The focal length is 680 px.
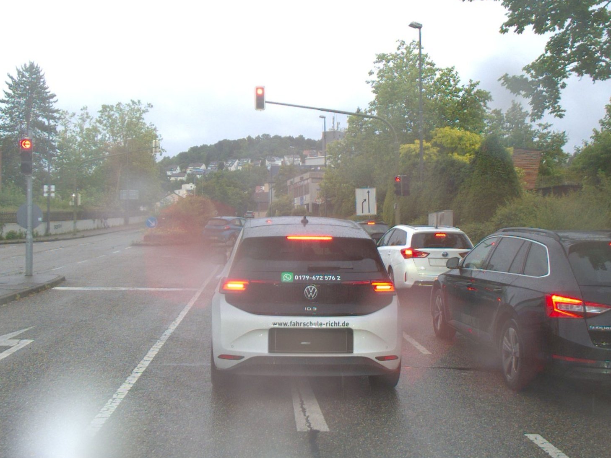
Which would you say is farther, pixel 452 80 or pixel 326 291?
pixel 452 80

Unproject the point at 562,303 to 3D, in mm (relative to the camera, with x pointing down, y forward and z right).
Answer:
(598, 5782, 2153)

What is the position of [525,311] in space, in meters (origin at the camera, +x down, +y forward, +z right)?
(0.70, 6.14, 1.96)

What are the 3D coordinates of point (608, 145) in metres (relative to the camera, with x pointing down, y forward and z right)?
(-2.72, 23.50, 10.33)

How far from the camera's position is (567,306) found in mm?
5801

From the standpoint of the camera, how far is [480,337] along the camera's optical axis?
7682 mm

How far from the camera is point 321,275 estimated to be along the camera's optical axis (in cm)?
580

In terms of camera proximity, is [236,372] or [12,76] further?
[12,76]

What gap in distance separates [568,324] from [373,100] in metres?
52.7

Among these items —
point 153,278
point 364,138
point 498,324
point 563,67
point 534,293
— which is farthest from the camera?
point 364,138

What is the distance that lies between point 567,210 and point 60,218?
42.3m

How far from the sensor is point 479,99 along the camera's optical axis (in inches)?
2261

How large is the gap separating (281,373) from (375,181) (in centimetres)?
4146

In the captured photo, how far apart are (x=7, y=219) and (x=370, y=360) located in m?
44.1

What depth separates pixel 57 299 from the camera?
42.0ft

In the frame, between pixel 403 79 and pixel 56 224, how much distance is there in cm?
3067

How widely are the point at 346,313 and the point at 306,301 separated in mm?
385

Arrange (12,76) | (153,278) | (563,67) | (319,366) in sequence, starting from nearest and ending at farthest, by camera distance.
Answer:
(319,366), (563,67), (153,278), (12,76)

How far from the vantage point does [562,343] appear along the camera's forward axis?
582 cm

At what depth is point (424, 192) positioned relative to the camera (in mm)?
31533

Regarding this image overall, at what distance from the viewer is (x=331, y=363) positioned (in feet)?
18.8

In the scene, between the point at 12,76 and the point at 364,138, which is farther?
the point at 12,76

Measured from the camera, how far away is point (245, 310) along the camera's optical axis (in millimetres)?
5798
